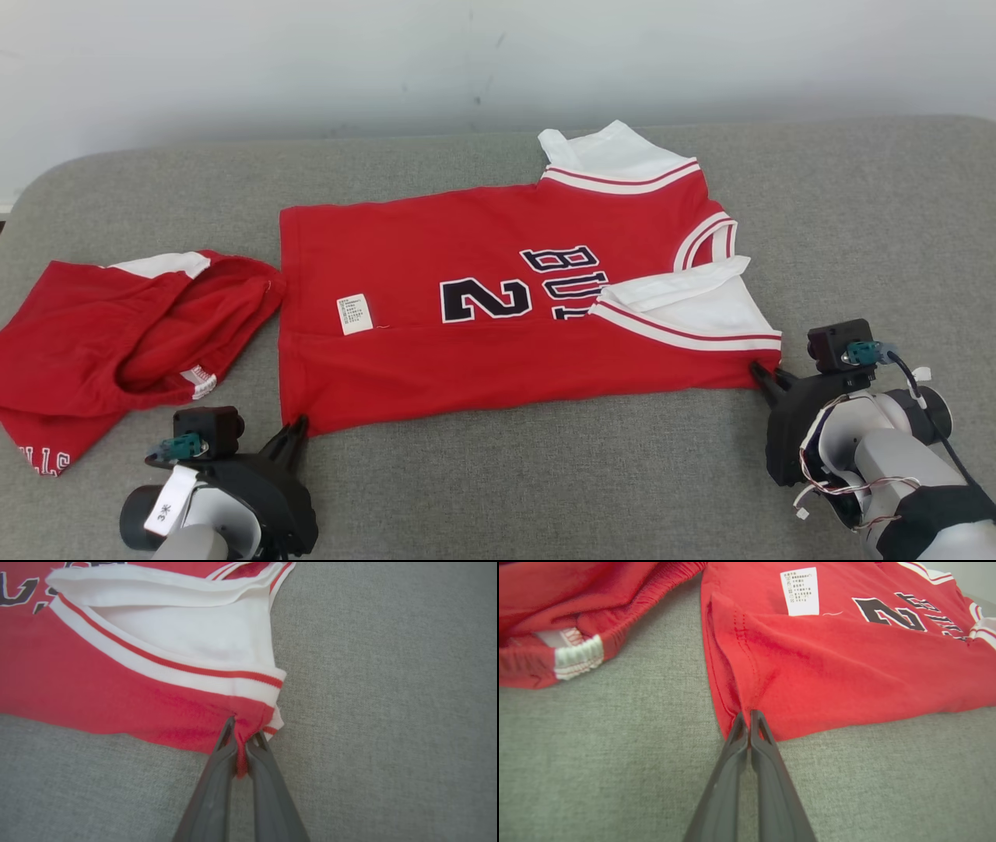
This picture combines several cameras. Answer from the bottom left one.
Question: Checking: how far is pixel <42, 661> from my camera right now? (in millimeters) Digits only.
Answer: 113

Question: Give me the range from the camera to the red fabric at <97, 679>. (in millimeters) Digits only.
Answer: 109

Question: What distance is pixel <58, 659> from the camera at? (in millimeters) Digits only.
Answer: 113

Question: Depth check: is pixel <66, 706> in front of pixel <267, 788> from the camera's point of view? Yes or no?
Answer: no

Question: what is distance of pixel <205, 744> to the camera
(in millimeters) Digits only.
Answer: 99

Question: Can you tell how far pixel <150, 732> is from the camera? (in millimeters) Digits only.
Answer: 101

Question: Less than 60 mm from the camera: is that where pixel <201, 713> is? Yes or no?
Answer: no

